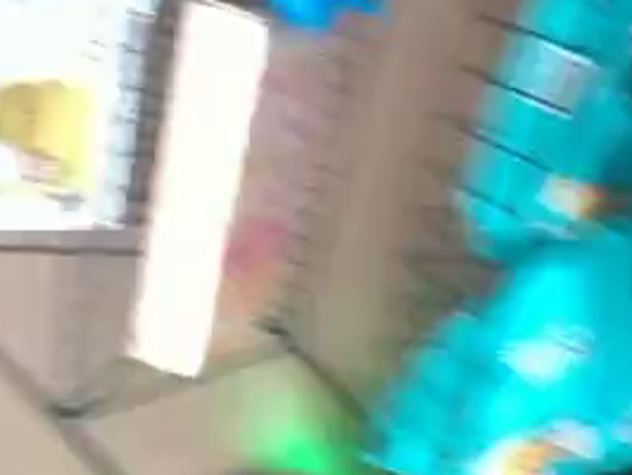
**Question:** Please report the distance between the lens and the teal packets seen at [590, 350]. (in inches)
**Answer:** 8.1

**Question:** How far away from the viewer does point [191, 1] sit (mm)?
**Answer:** 547

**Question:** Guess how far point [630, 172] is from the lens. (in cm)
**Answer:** 21.0

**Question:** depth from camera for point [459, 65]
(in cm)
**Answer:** 65.4

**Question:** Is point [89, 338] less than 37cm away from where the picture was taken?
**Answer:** No.

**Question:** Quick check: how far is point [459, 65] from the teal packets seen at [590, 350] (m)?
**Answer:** 0.474

